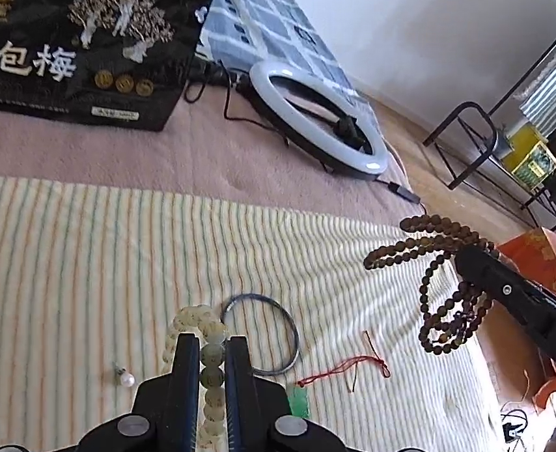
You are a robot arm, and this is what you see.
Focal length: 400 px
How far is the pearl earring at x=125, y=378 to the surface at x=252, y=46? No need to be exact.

My estimate is 681 mm.

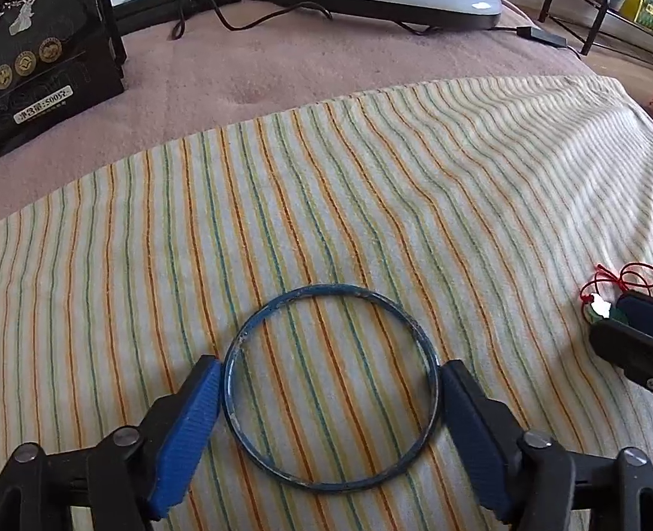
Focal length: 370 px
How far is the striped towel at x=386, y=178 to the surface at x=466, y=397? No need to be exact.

My estimate is 100 mm.

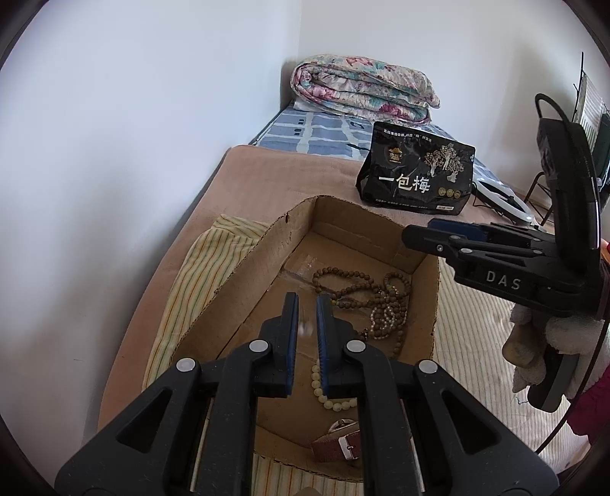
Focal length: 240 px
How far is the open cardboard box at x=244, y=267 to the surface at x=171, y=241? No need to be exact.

My estimate is 197 mm.

